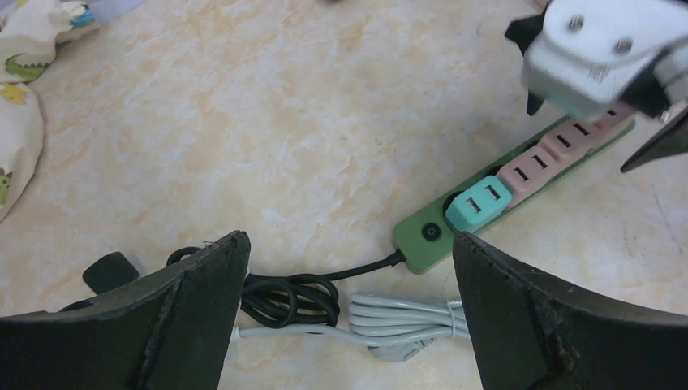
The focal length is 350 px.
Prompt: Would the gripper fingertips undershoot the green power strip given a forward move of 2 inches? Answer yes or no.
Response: yes

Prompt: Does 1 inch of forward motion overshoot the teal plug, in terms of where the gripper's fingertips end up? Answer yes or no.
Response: no

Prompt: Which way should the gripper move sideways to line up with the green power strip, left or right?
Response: right

